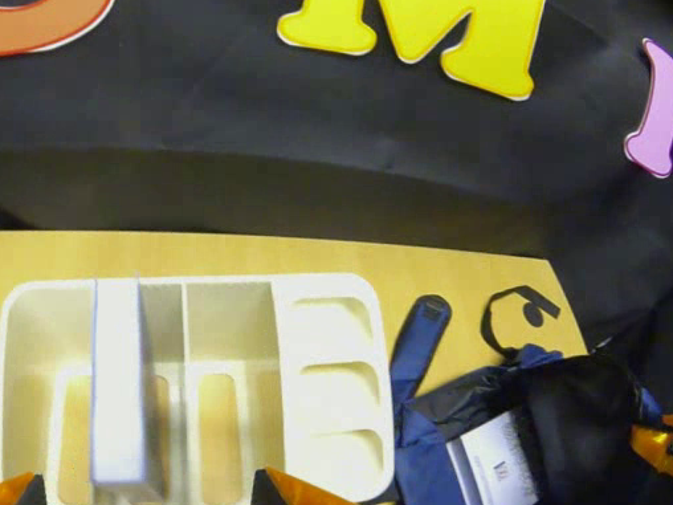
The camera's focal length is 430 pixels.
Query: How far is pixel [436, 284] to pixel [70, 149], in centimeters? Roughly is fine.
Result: 60
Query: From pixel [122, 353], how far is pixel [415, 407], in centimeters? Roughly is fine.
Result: 38
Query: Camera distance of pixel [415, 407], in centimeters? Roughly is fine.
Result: 49
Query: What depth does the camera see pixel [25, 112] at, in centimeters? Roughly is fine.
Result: 38
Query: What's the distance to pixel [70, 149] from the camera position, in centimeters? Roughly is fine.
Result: 44
